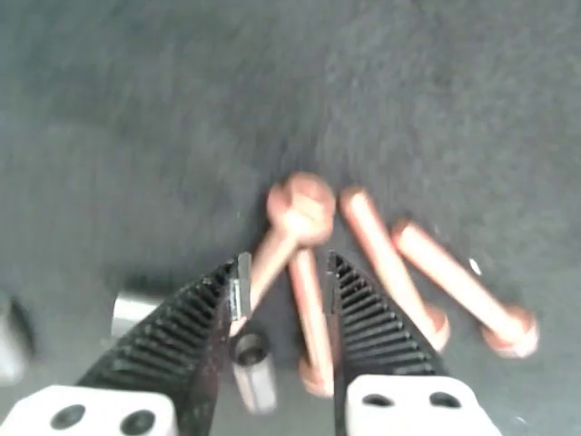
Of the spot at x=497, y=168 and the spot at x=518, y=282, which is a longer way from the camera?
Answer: spot at x=518, y=282
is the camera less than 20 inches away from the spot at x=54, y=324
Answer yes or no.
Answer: yes
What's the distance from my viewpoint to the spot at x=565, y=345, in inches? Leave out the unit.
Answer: 7.7
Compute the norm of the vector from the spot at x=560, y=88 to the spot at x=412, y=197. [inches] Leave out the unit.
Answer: 2.4
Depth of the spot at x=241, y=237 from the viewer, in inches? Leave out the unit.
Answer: 6.6
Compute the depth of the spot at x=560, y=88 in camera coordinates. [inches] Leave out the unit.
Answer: 5.5
